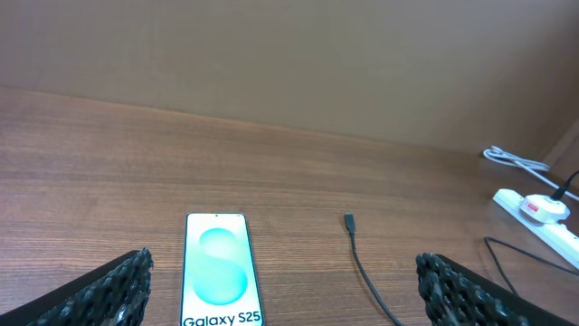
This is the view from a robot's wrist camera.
<question>how much do we shift the wrist sideways to center the fingers on the phone at <220, 297></question>
<answer>left: 2.4 inches</answer>
<question>What forward distance along the gripper's pointing direction separates the fingertips from the phone at <220, 297>?</question>
<answer>roughly 4.3 inches</answer>
